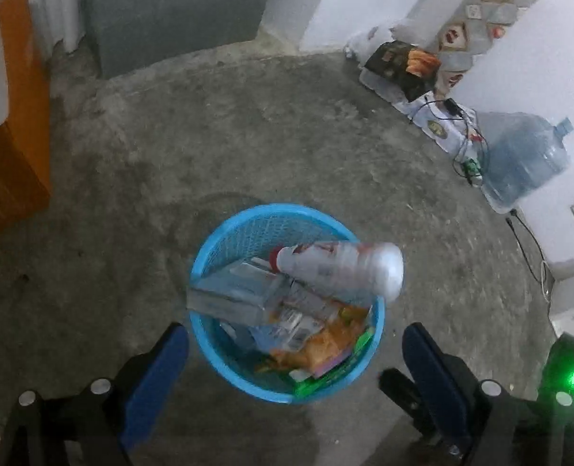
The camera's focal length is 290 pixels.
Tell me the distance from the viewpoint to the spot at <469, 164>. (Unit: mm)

I'd estimate 931 mm.

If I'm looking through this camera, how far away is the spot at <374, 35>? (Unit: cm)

The spot at <374, 35> sits about 96.6 cm away.

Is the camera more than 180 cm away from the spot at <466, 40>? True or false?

false

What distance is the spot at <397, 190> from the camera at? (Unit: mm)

Roughly 795 mm.

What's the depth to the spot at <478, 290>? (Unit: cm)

I'd estimate 75.7 cm.

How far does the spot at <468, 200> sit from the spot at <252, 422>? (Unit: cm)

Estimated: 97.6 cm.

